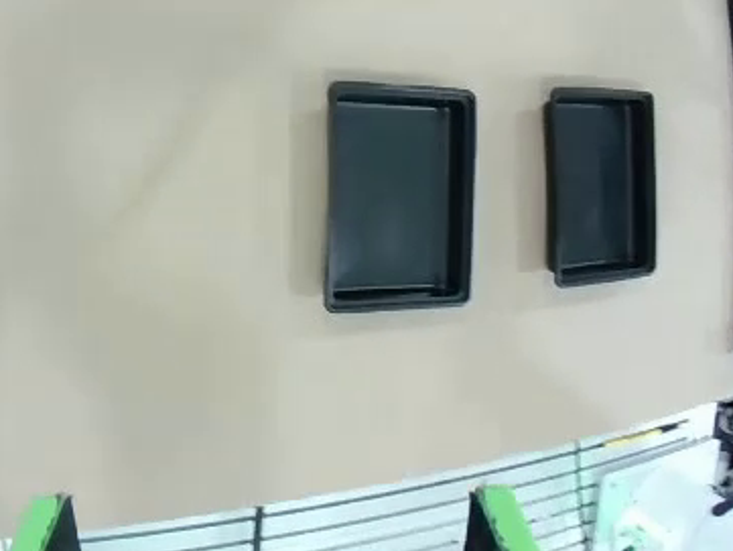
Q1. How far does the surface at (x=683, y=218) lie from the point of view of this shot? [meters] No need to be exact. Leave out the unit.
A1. 0.79

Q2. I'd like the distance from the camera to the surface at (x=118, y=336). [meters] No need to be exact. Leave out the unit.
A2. 0.56

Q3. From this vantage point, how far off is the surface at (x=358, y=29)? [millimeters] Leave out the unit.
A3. 607

